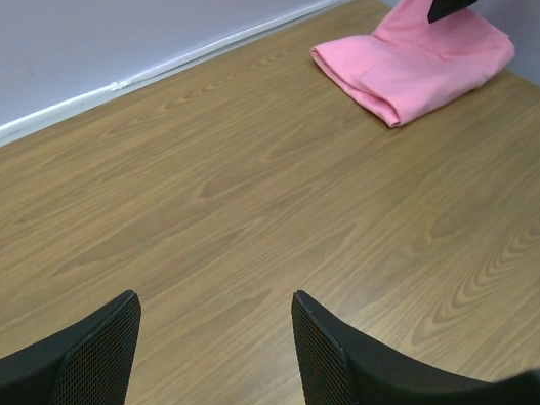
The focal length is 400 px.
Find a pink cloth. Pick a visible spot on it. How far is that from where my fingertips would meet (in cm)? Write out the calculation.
Where the fingertips would meet: at (214, 294), depth ≈ 14.9 cm
Pink cloth: at (406, 70), depth ≈ 60.0 cm
Forward = object depth − fingertip depth = 60.0 − 14.9 = 45.1 cm
Right of the fingertips ≈ 27.1 cm
Down from the fingertips ≈ -28.9 cm
Total distance = √(forward² + right² + down²) = √(45.1² + 27.1² + (-28.9)²) = 60.0 cm
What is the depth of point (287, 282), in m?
0.43
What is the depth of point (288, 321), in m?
0.41
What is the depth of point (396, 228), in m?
0.47
